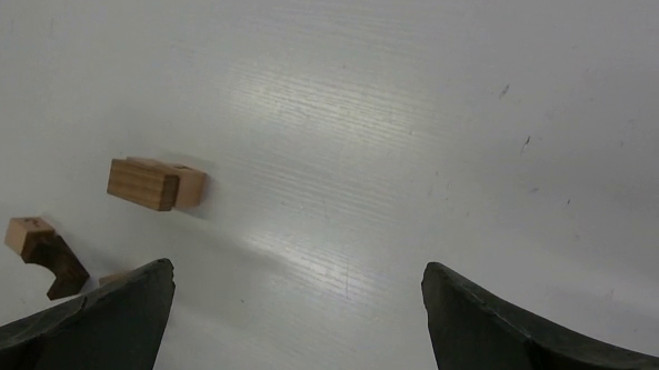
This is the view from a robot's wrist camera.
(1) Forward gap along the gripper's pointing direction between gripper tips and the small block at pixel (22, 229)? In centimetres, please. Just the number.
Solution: 18.2
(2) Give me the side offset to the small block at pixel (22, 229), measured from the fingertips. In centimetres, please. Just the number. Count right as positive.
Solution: -28.5
